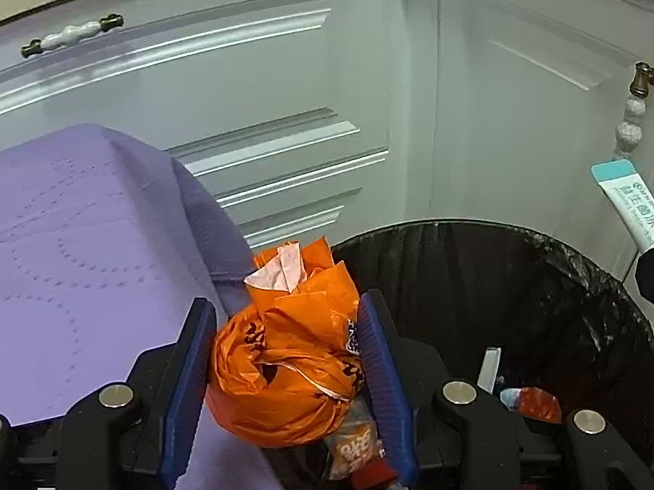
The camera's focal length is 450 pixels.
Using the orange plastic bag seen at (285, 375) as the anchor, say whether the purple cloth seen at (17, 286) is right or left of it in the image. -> Left
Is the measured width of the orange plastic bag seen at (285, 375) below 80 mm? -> Yes
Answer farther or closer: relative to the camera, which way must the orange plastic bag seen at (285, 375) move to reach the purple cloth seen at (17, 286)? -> Farther
